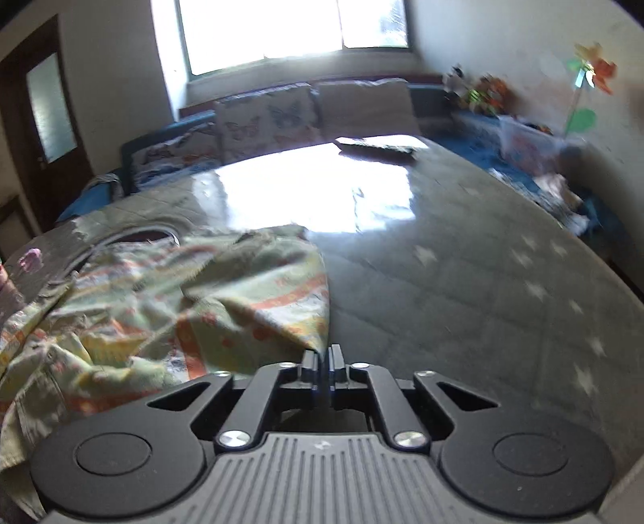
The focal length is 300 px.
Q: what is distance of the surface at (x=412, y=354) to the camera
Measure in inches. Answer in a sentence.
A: The surface at (x=412, y=354) lies at roughly 7.5 in from the camera.
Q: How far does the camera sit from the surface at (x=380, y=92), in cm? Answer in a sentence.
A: Along the camera's viewing axis, the surface at (x=380, y=92) is 157.5 cm out.
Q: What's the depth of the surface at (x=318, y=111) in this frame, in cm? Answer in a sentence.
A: The surface at (x=318, y=111) lies at roughly 164.0 cm from the camera.
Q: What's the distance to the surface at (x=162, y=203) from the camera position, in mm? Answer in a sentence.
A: The distance from the camera to the surface at (x=162, y=203) is 490 mm.
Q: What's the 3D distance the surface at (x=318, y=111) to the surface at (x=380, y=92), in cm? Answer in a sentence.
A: In the real scene, the surface at (x=318, y=111) and the surface at (x=380, y=92) are separated by 40.7 cm, point to point.
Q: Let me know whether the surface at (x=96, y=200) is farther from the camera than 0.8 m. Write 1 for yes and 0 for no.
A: 1
